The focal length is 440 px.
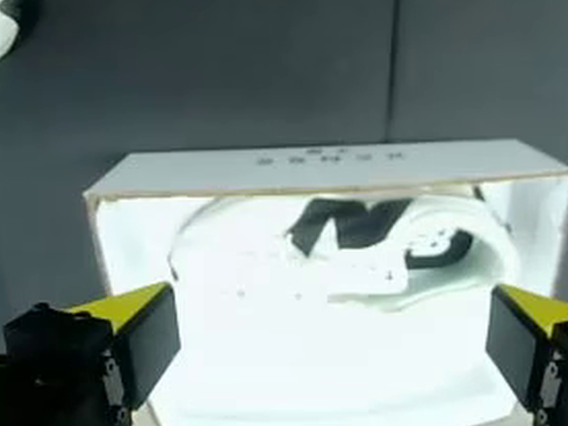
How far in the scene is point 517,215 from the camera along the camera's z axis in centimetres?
35.6

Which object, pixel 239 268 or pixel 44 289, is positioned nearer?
pixel 239 268

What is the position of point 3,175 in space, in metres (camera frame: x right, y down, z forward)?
(-0.306, -0.024, 0.401)

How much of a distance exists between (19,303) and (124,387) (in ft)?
1.592

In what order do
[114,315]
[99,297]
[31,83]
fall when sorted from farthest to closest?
[99,297] → [31,83] → [114,315]

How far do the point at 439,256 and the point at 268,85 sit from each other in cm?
21.1

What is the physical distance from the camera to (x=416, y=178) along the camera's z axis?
30.4cm

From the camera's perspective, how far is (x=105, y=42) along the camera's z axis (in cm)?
34.7

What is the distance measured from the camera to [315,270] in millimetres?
331

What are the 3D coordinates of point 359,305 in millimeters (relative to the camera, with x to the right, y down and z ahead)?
(56, 72, 326)

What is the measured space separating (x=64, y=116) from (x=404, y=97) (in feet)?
1.051

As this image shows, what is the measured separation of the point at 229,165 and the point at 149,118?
0.097 m

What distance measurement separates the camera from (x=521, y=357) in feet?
0.301

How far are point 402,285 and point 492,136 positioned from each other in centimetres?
17.6

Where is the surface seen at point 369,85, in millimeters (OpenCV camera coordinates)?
(74, -110, 360)

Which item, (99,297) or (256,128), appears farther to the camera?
(99,297)

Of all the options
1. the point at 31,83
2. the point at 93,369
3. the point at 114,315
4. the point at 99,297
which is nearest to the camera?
the point at 93,369

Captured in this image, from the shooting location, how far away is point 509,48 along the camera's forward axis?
34.2 centimetres

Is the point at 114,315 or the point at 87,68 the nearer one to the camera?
the point at 114,315

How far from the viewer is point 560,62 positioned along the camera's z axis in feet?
1.133

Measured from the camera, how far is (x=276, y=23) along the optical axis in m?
0.341

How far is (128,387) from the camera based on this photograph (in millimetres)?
93

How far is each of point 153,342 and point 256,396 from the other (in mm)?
291
